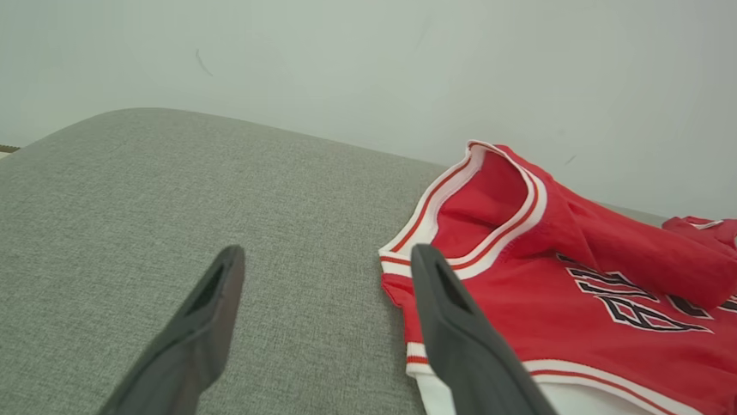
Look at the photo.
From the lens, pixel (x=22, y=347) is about 17.3 cm away.
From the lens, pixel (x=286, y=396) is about 18.5 cm away.
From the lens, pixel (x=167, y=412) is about 6.3 cm away.
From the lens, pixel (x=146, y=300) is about 20.8 cm away.
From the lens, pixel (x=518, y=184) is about 31.0 cm away.
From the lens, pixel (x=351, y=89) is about 59.3 cm away.
